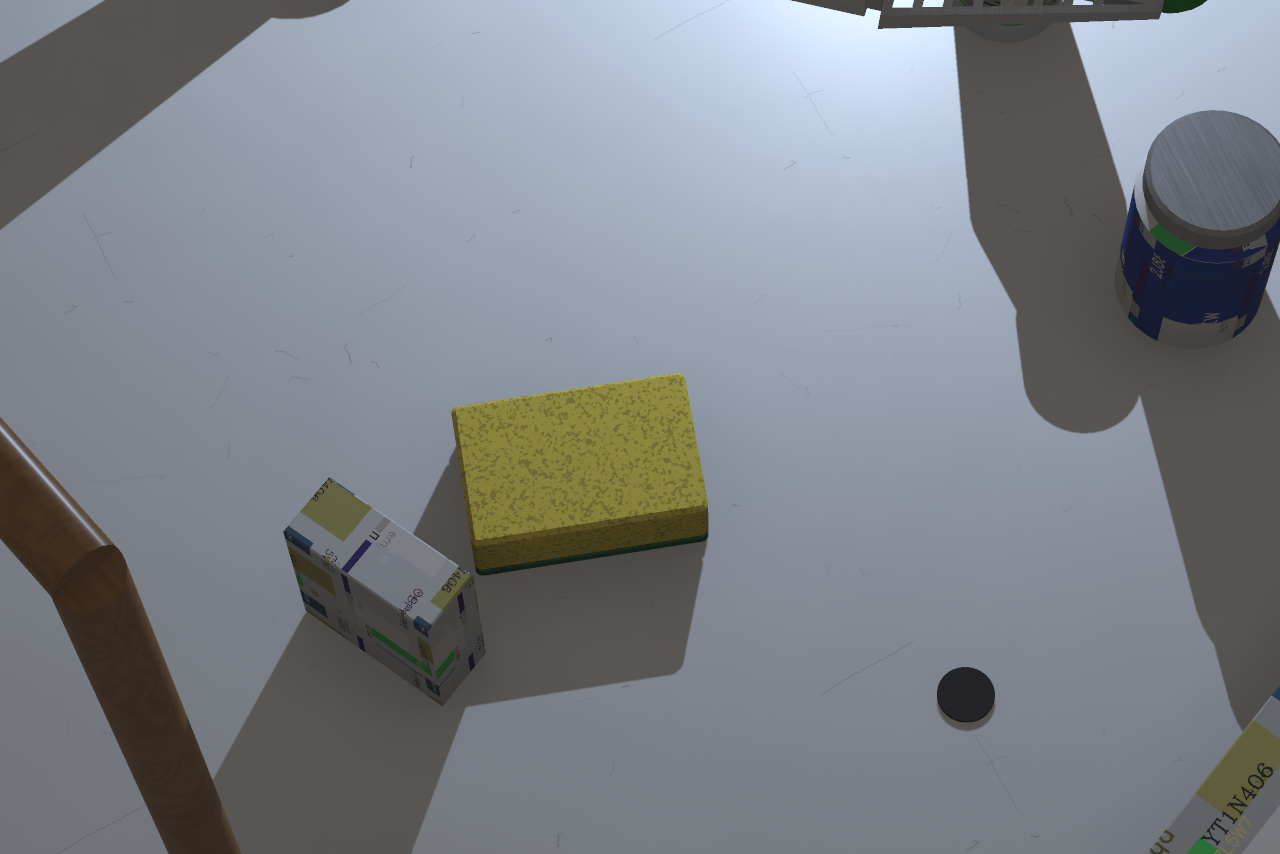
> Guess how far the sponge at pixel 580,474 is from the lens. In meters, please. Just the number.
1.49
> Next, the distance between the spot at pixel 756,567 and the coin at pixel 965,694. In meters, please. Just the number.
0.10
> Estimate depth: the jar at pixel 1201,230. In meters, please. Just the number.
1.45
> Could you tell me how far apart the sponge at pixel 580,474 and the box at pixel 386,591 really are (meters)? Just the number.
0.12
